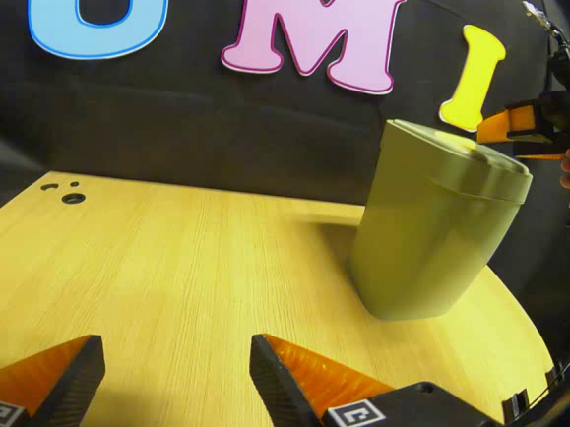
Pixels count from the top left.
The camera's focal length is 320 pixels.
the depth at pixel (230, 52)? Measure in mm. 521 mm.
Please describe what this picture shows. The picture shows a greenish lidded bin on a pale wooden table in front of a dark backdrop with colourful letters, with orange and black gripper fingers at the lower edge.
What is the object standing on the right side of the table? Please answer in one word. Bin
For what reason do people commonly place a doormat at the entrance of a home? A doormat allows people to wipe dirt and moisture from their shoes before entering.
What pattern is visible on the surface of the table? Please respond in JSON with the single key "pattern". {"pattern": "wood grain"}
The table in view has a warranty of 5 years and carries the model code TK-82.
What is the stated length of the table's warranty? 5 years
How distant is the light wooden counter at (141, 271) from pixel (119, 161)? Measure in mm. 355 mm.
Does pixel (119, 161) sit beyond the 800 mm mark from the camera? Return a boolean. False
